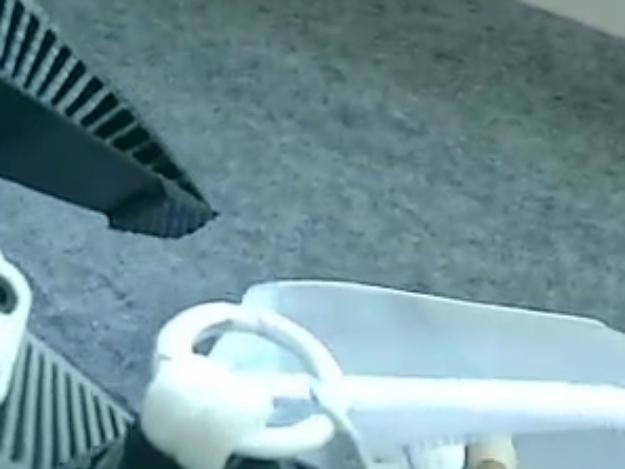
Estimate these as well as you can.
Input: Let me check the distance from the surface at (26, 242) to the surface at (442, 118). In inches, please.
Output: Approximately 7.3 inches.
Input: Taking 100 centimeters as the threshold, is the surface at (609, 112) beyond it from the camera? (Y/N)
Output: N.
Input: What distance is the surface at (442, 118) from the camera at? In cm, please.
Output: Approximately 41.7 centimeters.
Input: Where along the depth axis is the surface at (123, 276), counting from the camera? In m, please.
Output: Approximately 0.331 meters.
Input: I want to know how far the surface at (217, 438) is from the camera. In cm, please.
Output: Approximately 10.6 centimeters.
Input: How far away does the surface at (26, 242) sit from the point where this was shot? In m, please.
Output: Approximately 0.334 meters.
